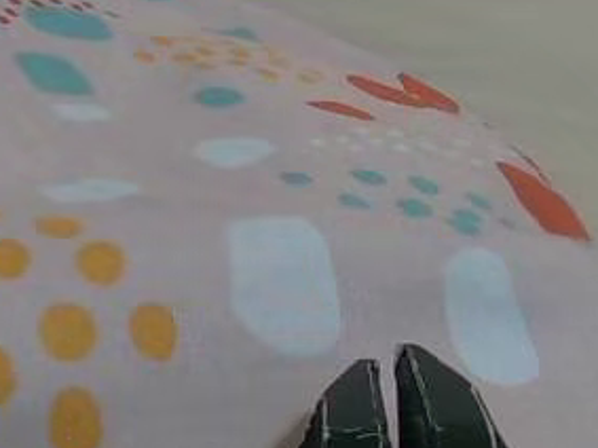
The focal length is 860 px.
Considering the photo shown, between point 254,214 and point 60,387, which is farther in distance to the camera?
point 254,214

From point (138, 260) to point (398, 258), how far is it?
1.69 inches

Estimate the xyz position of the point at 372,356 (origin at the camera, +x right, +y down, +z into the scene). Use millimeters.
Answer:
(11, 19, 124)

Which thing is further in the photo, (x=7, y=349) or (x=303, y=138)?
(x=303, y=138)

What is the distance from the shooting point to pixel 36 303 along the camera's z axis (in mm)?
114

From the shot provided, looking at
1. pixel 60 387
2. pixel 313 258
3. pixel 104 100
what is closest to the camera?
pixel 60 387

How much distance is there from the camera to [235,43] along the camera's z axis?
0.882 feet

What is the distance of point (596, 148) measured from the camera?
1.910ft

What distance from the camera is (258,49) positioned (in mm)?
269

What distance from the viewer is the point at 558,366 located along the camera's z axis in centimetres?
13.4

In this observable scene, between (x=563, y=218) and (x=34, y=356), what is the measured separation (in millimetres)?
146

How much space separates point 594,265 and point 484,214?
3.7 cm

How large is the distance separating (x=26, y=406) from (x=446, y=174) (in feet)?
0.42

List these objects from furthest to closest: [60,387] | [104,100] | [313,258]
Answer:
[104,100] > [313,258] > [60,387]

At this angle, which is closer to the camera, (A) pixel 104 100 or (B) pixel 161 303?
(B) pixel 161 303

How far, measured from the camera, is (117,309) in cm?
11.7

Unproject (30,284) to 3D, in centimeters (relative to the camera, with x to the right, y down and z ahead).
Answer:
(-3.7, 0.8, 11.7)

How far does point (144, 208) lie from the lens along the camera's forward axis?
143 millimetres

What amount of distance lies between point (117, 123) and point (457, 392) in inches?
4.97

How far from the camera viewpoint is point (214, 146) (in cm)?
19.6

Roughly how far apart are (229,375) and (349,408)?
0.081 ft

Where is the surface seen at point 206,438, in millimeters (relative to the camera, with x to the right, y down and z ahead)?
(-12, 27, 108)

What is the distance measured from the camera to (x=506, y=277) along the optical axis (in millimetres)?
147
